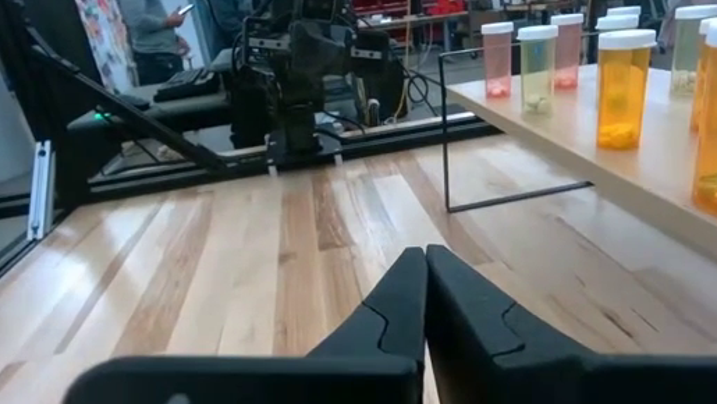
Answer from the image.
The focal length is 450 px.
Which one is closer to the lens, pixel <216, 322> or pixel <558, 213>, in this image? Pixel <216, 322>.
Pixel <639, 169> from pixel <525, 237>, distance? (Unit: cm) 22.3 cm.
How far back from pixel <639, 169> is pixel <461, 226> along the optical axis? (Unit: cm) 25.1 cm.
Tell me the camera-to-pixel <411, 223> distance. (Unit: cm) 48.3 cm.
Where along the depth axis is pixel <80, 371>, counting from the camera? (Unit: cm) 34.5 cm.
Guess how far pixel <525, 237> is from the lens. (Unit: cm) 42.8 cm.
